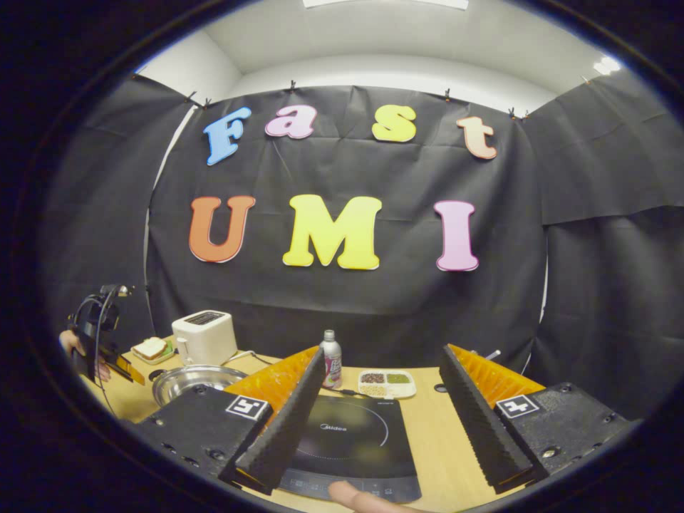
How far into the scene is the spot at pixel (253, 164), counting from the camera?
88.1 cm

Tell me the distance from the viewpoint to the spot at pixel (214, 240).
85.9 cm

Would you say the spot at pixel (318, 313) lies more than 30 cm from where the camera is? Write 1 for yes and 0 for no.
1

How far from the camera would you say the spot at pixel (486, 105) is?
84.3 cm

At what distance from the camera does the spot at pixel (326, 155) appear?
89.9 cm

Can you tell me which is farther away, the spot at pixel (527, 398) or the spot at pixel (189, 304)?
the spot at pixel (189, 304)

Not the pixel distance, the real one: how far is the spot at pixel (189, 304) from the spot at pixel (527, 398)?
111.6 cm

